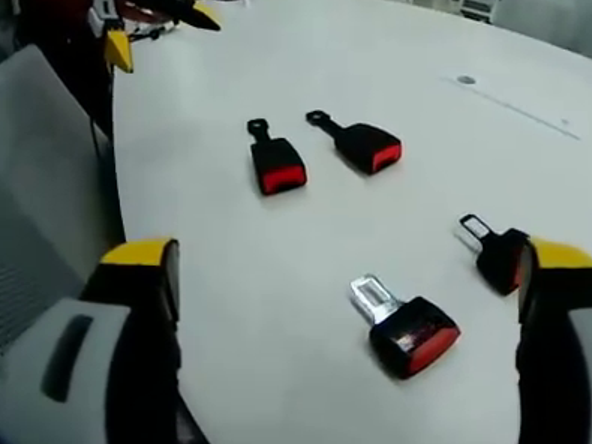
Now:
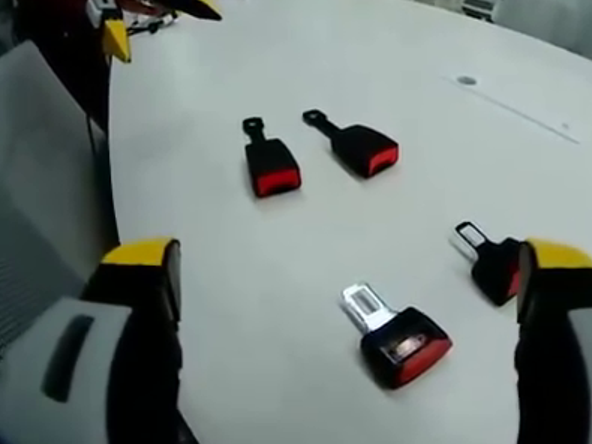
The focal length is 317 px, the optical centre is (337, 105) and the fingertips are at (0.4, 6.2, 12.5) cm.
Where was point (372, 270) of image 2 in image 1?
[378, 264]
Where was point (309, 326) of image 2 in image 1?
[316, 320]
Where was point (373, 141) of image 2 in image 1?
[377, 139]
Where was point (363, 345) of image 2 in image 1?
[372, 336]
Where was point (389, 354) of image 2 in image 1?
[399, 344]
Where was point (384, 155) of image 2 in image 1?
[387, 152]
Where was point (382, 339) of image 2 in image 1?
[391, 329]
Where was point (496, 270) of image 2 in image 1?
[501, 260]
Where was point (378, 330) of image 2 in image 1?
[386, 321]
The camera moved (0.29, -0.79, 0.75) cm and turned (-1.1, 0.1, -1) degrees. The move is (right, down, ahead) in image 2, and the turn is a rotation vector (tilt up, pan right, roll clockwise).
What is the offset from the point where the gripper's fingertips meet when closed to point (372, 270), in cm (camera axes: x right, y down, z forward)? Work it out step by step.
Same point in image 1: (378, 264)
Lens distortion: too large to triangulate
Depth by eye: about 23.5 cm
Right of the camera: about 2.9 cm
Down from the camera: about 13.6 cm
From the fingertips = (right, down, depth) - fingertips = (2.9, 13.6, 23.5) - (0.4, 6.2, 12.5) = (2.5, 7.4, 11.0) cm
If I closed now, would that point be between the fingertips? no
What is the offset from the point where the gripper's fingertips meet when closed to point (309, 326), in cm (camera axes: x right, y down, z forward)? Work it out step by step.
Same point in image 1: (316, 320)
Lens distortion: too large to triangulate
Depth by eye: about 18.9 cm
Right of the camera: about -2.1 cm
Down from the camera: about 16.1 cm
From the fingertips = (right, down, depth) - fingertips = (-2.1, 16.1, 18.9) - (0.4, 6.2, 12.5) = (-2.5, 9.9, 6.4) cm
If I closed now, would that point be between the fingertips? no
